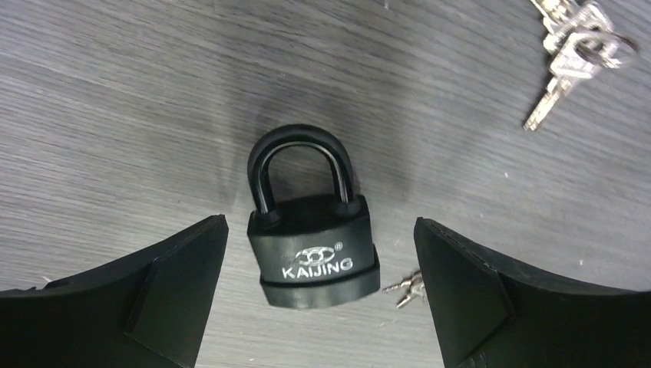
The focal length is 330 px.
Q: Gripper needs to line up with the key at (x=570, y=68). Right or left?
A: right
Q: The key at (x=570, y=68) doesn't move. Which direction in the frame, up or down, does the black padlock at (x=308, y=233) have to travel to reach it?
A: up
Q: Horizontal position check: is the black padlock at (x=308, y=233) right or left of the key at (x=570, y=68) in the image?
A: left
